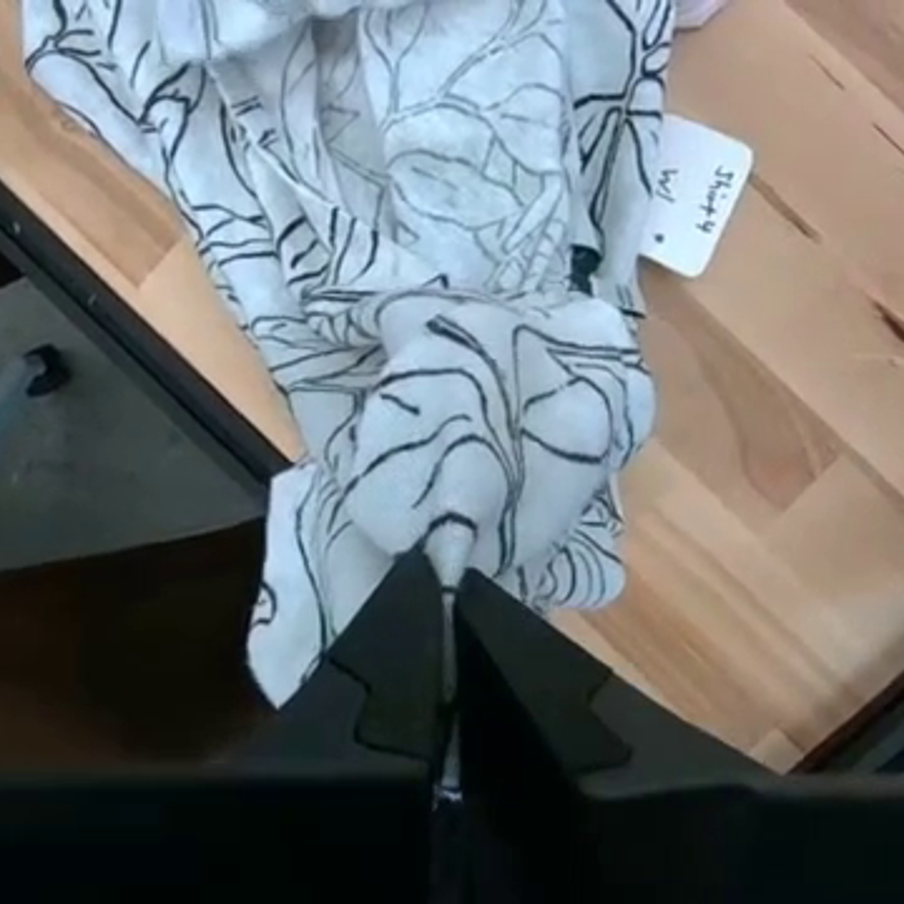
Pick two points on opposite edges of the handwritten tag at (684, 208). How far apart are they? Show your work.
Physical span ≈ 4.7 cm
Edge pixels: (663, 265), (713, 131)
Span in the image = √((713 - 663)² + (265 - 131)²) = 143 px
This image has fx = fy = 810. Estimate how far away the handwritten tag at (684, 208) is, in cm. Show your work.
Distance = focal length · physical span / span in the image = 810 · 4.7 / 143 = 26.6 cm
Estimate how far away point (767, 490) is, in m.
0.28
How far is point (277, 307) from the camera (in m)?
0.26
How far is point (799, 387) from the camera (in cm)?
27.9
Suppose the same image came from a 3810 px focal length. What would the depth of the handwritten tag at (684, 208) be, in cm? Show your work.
Distance = focal length · physical span / span in the image = 3810 · 4.7 / 143 = 125.2 cm
